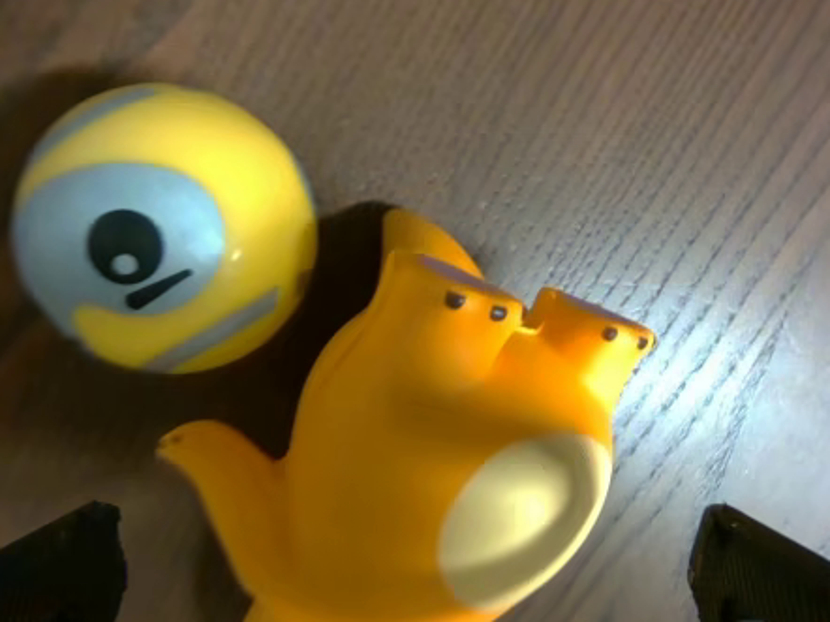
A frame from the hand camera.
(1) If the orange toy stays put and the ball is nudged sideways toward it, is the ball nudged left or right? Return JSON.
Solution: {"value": "right"}
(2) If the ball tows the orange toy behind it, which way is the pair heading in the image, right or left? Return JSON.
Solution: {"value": "left"}
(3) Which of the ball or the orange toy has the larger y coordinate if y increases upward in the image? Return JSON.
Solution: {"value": "the ball"}
